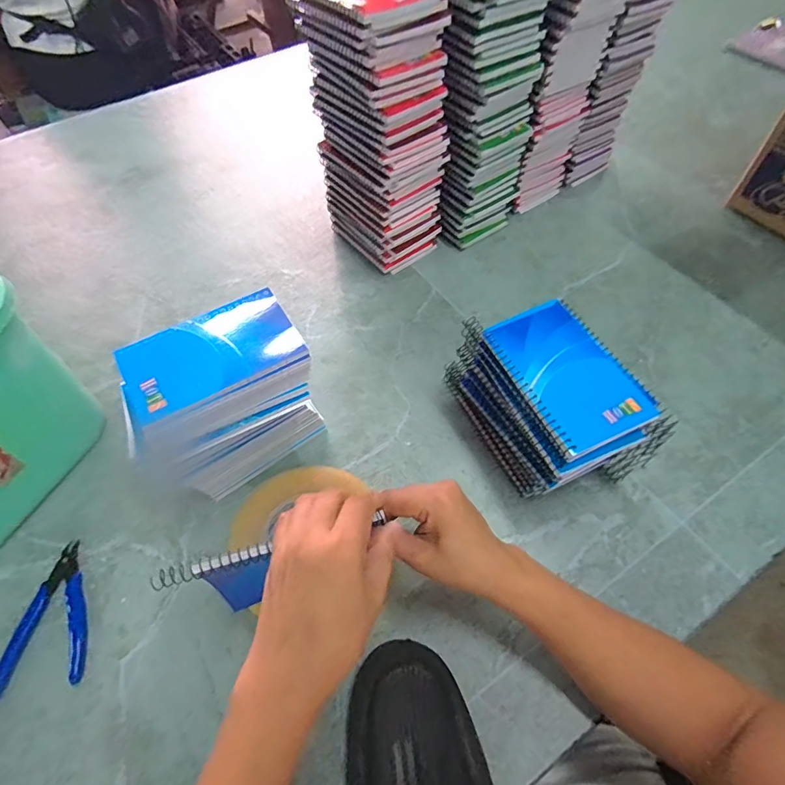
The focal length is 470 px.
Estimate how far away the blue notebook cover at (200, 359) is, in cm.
36.4
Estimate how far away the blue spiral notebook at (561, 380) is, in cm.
38.7
